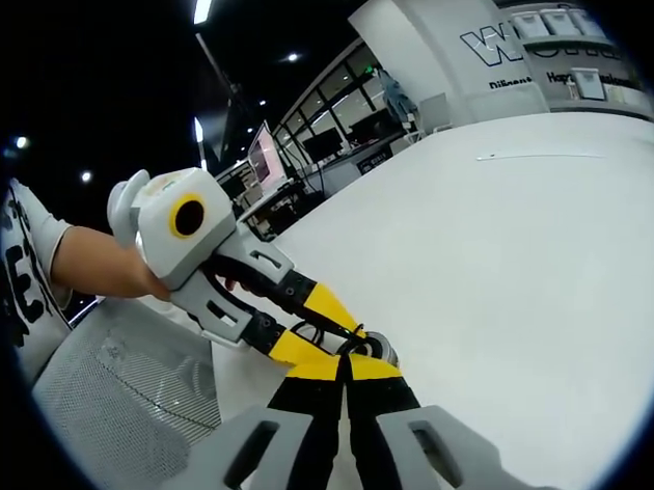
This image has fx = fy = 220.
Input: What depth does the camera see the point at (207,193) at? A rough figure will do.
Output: about 13 centimeters
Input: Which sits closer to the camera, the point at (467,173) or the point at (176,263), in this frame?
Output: the point at (176,263)
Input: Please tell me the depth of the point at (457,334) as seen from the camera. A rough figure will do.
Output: about 12 centimeters
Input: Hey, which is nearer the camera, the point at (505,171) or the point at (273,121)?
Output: the point at (505,171)
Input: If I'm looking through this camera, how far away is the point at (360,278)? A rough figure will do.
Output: about 24 centimeters
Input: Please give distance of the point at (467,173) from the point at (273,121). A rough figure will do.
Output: about 487 centimeters
